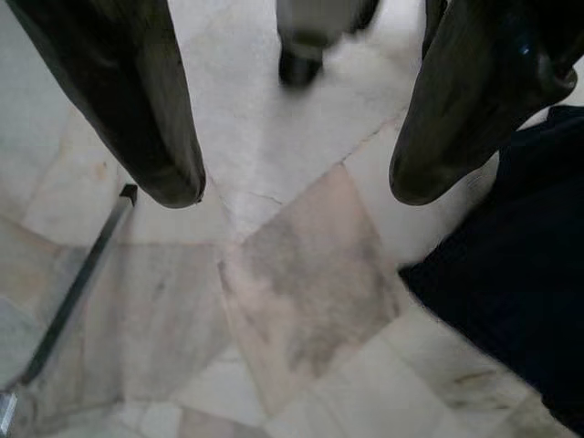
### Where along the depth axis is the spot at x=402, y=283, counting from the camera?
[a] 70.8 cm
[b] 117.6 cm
a

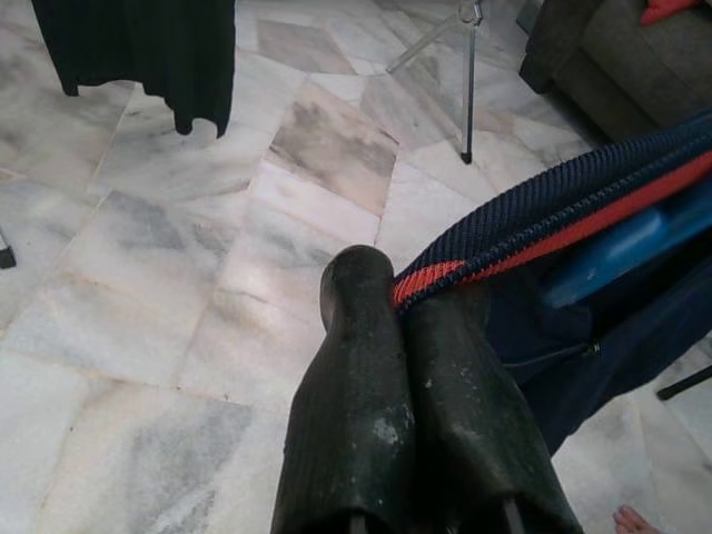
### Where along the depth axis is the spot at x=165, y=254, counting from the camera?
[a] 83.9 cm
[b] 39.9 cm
a

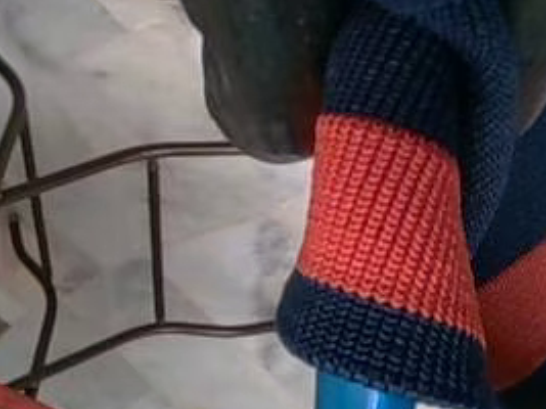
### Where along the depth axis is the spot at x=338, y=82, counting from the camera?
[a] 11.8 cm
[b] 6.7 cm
b

